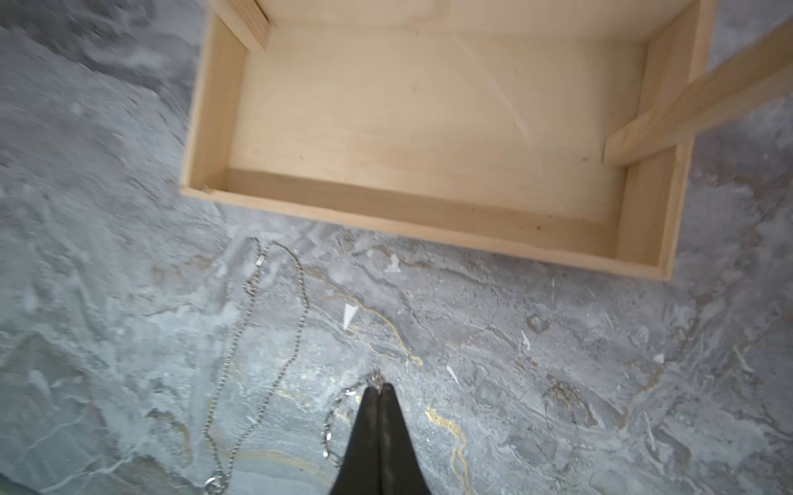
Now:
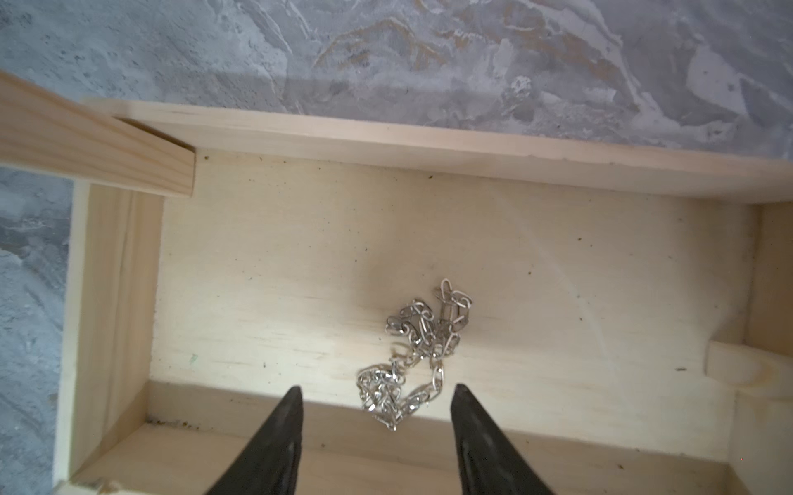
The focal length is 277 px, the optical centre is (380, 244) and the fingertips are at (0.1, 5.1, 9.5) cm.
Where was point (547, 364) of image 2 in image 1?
[489, 155]
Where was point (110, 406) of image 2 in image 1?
[209, 162]
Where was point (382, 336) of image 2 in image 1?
[379, 138]
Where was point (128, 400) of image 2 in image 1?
[217, 167]
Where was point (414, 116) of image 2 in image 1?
out of view
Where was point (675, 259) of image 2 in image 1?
[584, 82]
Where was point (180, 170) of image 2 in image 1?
[261, 28]
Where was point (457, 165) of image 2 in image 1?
[429, 16]
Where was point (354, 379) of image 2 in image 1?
[358, 167]
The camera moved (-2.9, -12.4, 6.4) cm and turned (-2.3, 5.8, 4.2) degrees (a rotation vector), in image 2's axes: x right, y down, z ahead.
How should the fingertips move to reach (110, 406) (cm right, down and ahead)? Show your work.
Same point in image 1: (209, 162)
Lens distortion: small, but non-square pixels can throw off triangulation
Depth ≈ 12.6 cm
Right of the camera ≈ -12.3 cm
Down from the camera ≈ 7.0 cm
From the fingertips = (right, down, depth) - fingertips = (-12.3, 7.0, 12.6) - (0.1, 5.1, 9.5) = (-12.4, 1.9, 3.1) cm
Between the fingers? no
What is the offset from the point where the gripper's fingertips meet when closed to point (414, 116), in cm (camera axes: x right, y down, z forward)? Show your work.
Same point in image 1: out of view, so can't triangulate
Depth ≈ 13.7 cm
Right of the camera ≈ 1.7 cm
Down from the camera ≈ -5.9 cm
From the fingertips = (right, down, depth) - fingertips = (1.7, -5.9, 13.7) - (0.1, 5.1, 9.5) = (1.6, -11.0, 4.2) cm
Between the fingers? no
